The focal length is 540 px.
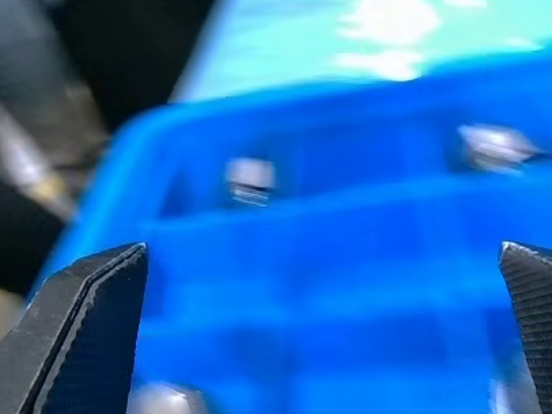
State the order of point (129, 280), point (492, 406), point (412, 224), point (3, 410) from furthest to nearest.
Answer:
1. point (412, 224)
2. point (492, 406)
3. point (129, 280)
4. point (3, 410)

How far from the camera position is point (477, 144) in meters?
0.198

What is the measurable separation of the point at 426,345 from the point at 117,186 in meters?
0.123

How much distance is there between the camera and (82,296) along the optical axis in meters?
0.075

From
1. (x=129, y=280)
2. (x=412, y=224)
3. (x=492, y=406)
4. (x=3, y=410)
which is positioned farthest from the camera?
(x=412, y=224)

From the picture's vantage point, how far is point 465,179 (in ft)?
0.614

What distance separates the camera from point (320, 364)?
0.523ft

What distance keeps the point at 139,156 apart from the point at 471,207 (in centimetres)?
12.9

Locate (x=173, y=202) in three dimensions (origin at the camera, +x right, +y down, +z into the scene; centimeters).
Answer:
(-4.3, -0.2, 22.2)

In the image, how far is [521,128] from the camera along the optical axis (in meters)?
0.210

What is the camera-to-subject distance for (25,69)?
0.896 meters

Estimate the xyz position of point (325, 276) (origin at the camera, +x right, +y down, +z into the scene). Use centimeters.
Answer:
(1.7, 2.4, 18.7)

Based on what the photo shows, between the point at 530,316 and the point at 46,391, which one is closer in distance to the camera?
the point at 46,391

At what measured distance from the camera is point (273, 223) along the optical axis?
194 millimetres

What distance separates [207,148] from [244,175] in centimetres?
2.0

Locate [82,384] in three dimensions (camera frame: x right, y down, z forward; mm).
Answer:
(-25, 23, 68)

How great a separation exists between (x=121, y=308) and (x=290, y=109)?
0.473 feet

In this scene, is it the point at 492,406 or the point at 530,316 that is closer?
the point at 530,316

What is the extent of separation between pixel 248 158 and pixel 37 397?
0.569 feet

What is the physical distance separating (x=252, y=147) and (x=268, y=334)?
88 mm

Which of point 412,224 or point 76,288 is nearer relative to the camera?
point 76,288

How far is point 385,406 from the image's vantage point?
0.485 ft

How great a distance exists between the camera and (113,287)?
0.083 metres
